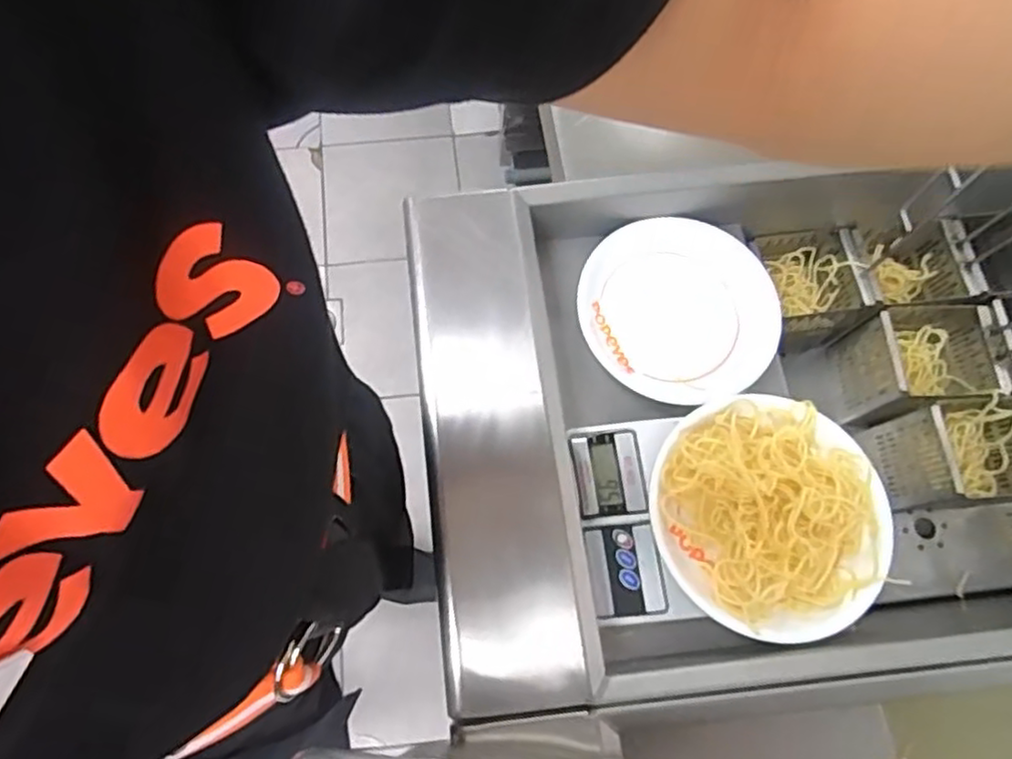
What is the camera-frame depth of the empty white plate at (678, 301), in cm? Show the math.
Opposite edges: (577, 312), (782, 313)
Real size across the line of sight ≈ 18.7 cm
Apparent size = √((782 − 577)² + (313 − 312)²) = 205 px
Focal length ≈ 680 px
Depth = focal length × real size / apparent size = 680 × 18.7 / 205 = 62.0 cm
